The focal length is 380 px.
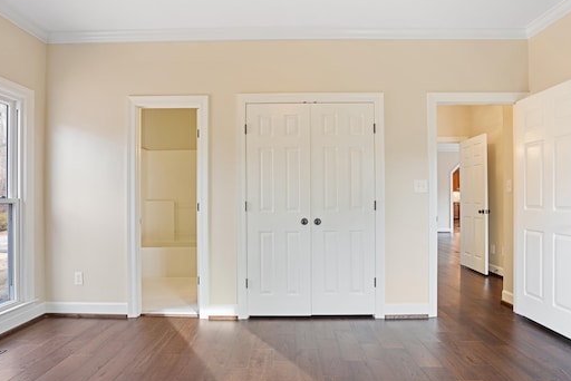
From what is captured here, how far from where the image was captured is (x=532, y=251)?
137 inches

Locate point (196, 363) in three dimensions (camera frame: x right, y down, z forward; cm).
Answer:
(-63, 123, 263)

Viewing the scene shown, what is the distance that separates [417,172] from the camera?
375 cm

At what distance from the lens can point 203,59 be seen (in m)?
3.77

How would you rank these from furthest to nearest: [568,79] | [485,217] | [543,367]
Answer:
[485,217]
[568,79]
[543,367]

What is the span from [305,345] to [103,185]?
2.46m

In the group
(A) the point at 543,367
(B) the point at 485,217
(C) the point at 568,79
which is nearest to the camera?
(A) the point at 543,367

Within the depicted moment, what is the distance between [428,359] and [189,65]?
131 inches

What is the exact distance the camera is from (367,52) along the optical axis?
378 cm

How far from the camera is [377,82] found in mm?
3771

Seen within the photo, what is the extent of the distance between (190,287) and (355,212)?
2.43 meters

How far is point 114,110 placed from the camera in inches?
148

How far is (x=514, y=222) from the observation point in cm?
377

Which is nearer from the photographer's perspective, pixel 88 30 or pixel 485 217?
pixel 88 30

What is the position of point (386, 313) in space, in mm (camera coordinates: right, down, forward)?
(976, 1196, 3666)

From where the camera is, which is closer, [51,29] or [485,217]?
[51,29]

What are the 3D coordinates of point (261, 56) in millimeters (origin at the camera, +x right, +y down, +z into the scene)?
(-237, -1311, 3762)

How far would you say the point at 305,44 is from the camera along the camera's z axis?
377cm

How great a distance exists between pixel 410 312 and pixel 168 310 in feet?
7.95

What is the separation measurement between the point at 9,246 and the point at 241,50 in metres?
2.82

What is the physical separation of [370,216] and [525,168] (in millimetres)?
1463

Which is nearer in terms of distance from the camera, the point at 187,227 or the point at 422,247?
the point at 422,247

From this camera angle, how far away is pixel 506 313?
3777 millimetres
